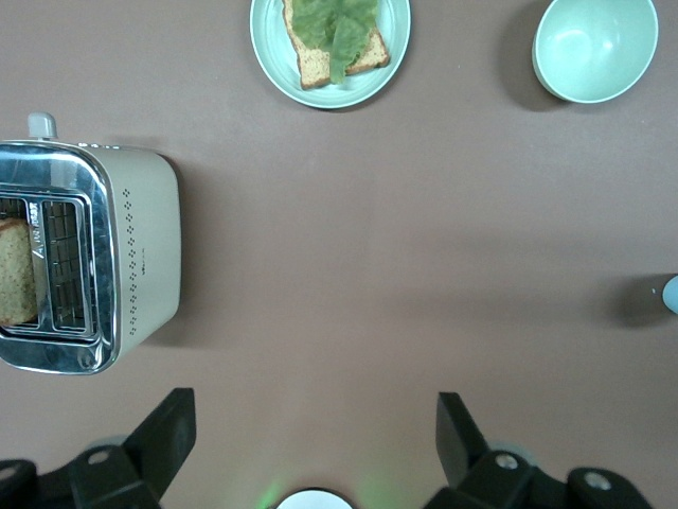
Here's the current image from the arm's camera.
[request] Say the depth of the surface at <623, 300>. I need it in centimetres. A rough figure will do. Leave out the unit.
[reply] 58
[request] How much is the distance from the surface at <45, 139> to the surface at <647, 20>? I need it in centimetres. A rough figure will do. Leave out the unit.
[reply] 69
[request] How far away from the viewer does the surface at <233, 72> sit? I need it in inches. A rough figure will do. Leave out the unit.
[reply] 21
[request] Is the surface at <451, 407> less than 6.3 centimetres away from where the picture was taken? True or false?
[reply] false
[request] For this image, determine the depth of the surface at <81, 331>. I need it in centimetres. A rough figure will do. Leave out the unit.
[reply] 45
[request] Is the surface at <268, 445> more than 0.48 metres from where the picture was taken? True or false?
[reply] true
